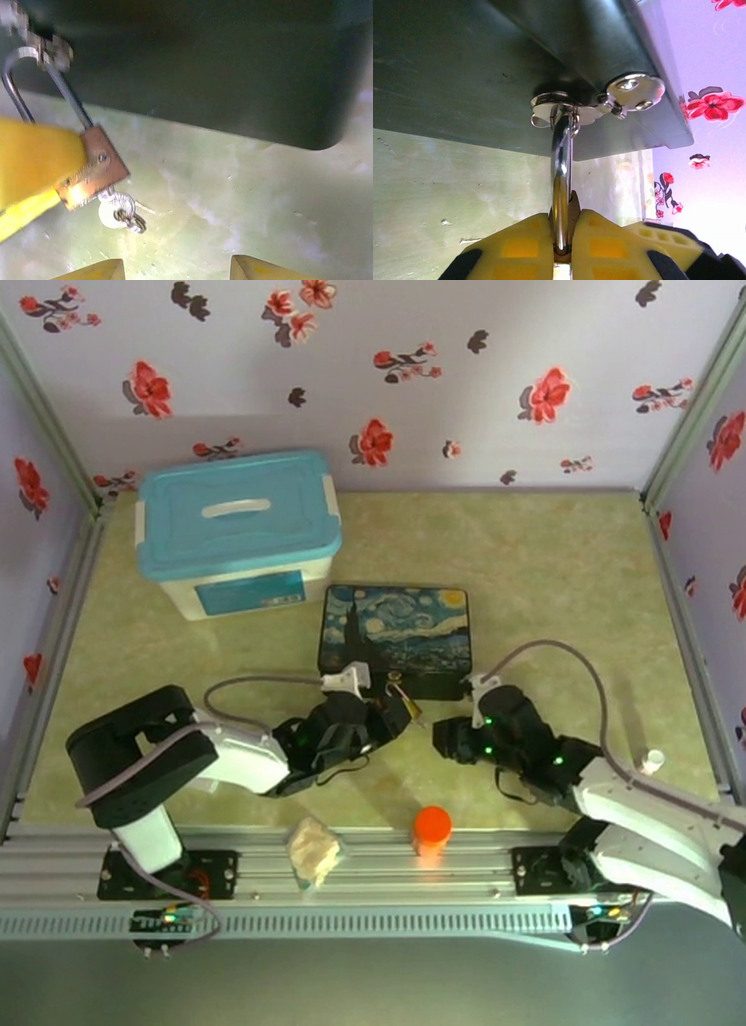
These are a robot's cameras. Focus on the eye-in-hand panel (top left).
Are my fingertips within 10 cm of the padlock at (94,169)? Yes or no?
yes
